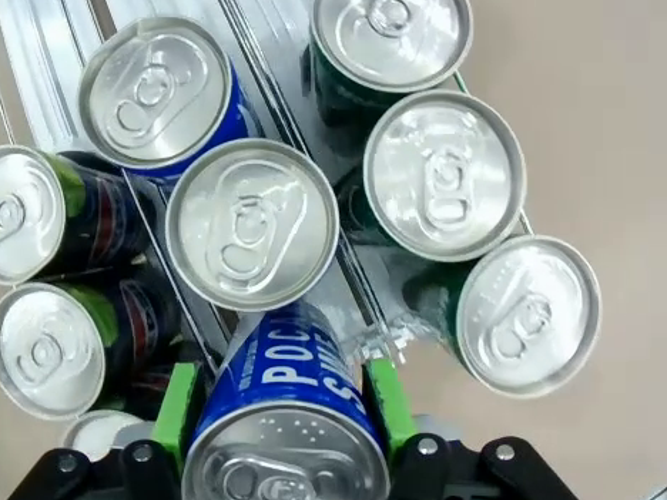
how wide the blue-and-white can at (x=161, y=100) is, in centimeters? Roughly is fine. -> The blue-and-white can at (x=161, y=100): about 5 cm.
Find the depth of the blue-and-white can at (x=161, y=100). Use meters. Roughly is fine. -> About 0.15 m from the camera.
